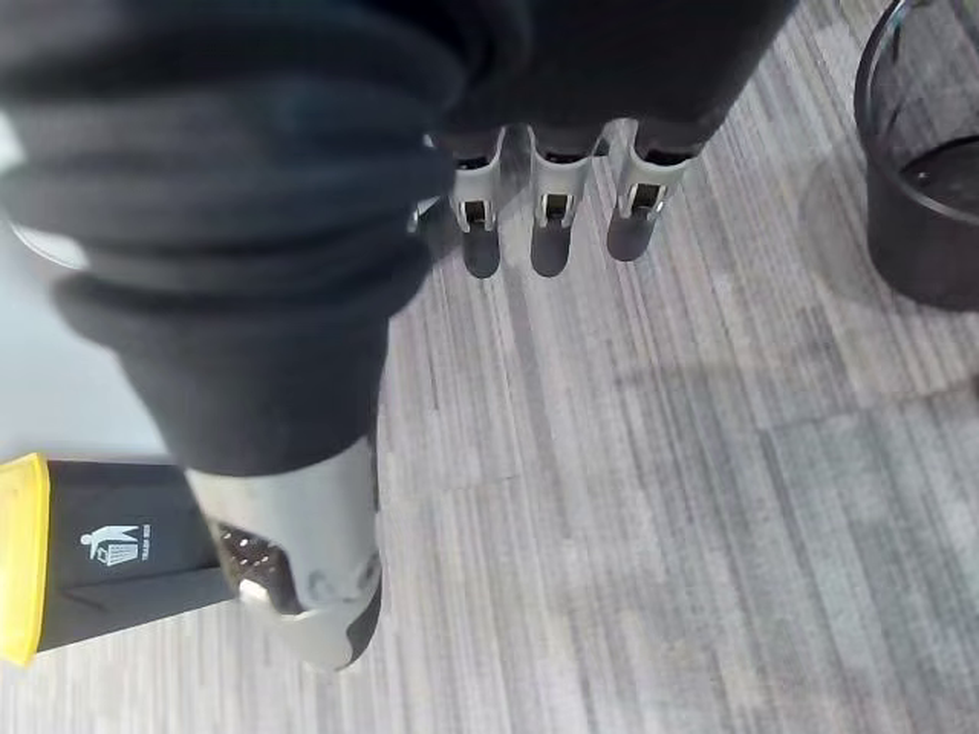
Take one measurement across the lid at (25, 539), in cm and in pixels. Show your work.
Real span ≈ 34.3 cm
Edges: (25, 457), (25, 664)
Span in the image = 664 - 457 = 207 px
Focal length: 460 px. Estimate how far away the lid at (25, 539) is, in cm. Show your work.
Distance = focal length × real span / span in the image = 460 × 34.3 / 207 = 76.2 cm
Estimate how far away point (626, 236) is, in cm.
15.9
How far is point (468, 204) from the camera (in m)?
0.127
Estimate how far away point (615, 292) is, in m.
0.677
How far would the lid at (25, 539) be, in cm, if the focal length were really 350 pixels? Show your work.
Distance = focal length × real span / span in the image = 350 × 34.3 / 207 = 58.0 cm
